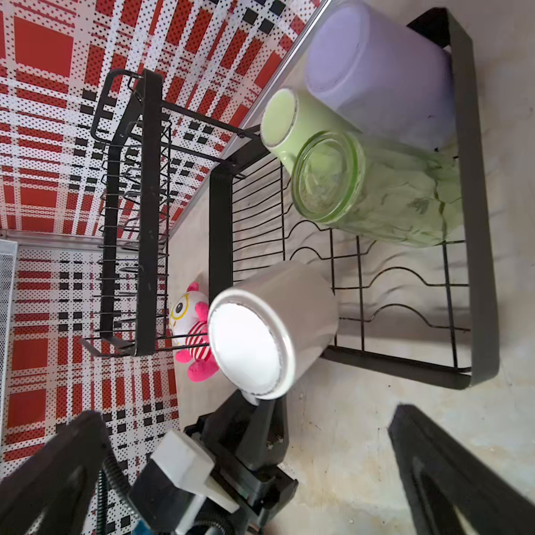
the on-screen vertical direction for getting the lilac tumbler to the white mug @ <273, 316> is down
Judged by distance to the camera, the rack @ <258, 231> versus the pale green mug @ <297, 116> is farther.
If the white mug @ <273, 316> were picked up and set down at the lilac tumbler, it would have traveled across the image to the right.
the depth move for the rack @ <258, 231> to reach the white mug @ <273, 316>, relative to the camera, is closer
